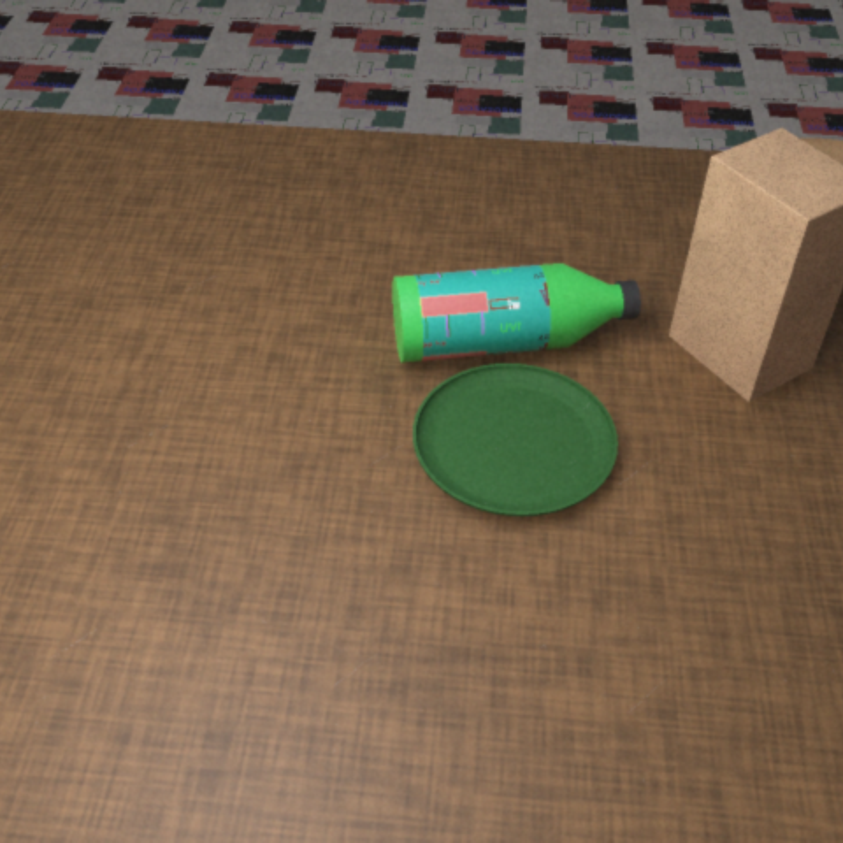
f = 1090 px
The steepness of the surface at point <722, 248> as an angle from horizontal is 90 degrees.
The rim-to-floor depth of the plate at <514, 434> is 0.9 cm.
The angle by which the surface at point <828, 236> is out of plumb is 0 degrees.
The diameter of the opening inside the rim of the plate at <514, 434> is 14.0 cm.
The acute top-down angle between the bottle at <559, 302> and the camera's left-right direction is 8 degrees.
